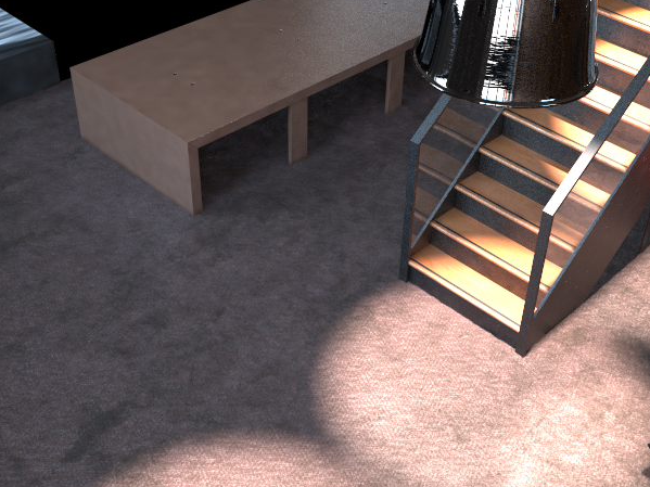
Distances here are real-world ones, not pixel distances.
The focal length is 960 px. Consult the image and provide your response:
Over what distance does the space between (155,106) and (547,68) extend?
20.7ft

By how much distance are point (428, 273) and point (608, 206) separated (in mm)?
1416

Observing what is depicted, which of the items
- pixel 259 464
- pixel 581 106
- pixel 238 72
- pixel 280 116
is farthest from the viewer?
pixel 280 116

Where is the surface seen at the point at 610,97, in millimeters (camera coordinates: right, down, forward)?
(2139, -1098, 7129)

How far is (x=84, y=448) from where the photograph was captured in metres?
6.19

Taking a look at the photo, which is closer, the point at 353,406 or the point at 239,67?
the point at 353,406

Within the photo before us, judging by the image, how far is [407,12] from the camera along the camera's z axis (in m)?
9.57

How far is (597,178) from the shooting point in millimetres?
6409

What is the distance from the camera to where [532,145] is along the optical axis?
7.35m

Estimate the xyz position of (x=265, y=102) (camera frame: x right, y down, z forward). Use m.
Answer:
(-0.50, -1.19, 8.15)

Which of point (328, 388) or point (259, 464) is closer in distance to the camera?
point (259, 464)

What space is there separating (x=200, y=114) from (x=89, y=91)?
1.17 meters

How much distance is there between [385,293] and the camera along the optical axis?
7381 mm

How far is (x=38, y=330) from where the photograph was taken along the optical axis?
23.0 ft

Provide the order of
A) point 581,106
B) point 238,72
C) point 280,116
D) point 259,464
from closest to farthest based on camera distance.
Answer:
point 259,464, point 581,106, point 238,72, point 280,116

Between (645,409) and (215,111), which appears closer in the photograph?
(645,409)

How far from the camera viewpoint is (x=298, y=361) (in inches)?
268

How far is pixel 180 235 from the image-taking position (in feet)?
25.9

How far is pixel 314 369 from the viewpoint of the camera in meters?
6.75

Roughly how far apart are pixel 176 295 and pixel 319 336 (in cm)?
117

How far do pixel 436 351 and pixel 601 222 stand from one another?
4.93 feet

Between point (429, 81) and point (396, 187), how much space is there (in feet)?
20.7

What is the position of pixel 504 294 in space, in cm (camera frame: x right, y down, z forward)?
(133, 38, 708)
